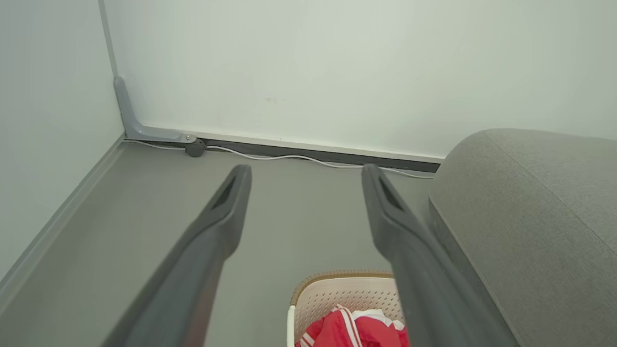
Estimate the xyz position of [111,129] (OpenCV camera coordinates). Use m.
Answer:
(-0.521, -0.116, 0.698)

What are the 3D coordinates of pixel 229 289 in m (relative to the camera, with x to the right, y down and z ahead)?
(-0.161, 0.235, 0.566)

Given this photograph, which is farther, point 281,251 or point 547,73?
point 547,73

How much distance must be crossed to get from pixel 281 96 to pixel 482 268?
2.079 ft

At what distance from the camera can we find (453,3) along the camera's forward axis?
66.6 centimetres

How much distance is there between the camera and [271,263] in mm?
627

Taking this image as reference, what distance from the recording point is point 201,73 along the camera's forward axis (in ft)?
2.377

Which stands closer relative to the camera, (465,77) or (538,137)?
(538,137)

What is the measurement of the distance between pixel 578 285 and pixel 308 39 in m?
0.704

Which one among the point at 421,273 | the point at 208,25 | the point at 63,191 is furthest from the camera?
the point at 208,25

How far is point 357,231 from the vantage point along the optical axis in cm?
74.1

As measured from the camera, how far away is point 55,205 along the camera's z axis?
526 millimetres

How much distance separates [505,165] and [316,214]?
442mm

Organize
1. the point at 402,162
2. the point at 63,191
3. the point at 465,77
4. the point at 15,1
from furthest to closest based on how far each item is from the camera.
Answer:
1. the point at 402,162
2. the point at 465,77
3. the point at 63,191
4. the point at 15,1

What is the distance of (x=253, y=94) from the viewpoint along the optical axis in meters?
0.782

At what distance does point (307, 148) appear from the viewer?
0.906 meters

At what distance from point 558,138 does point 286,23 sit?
0.665 m

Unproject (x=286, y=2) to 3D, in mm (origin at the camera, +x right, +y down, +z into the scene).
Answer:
(-52, -410, 636)

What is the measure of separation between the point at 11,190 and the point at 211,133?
0.492 meters

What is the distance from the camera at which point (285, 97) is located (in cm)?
79.6

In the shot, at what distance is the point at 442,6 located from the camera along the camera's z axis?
2.200 ft

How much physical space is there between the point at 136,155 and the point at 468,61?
999mm

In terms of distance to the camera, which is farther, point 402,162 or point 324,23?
point 402,162
